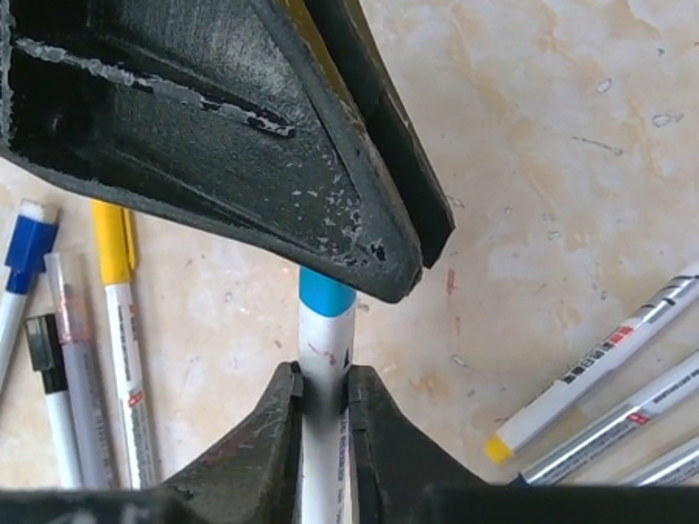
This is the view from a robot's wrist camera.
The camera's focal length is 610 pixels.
Checking: how far is the spot at pixel (584, 429) from my camera right now?
21.8 cm.
From the camera, how far is the spot at pixel (639, 131)?
22.6 cm.
Estimate the distance that separates the spot at pixel (346, 131) and the spot at pixel (506, 10).
16.4 cm.
I want to know how far the spot at pixel (319, 384) is from the camera.
13.7 cm.
Compute the depth of the spot at pixel (506, 10) in camera coordinates.
23.8 cm.
Does the spot at pixel (488, 252) appear deeper in the image than the spot at pixel (346, 131)? Reply YES or NO.
YES.
Depth estimate for the spot at pixel (256, 456), please.
8.9 cm.
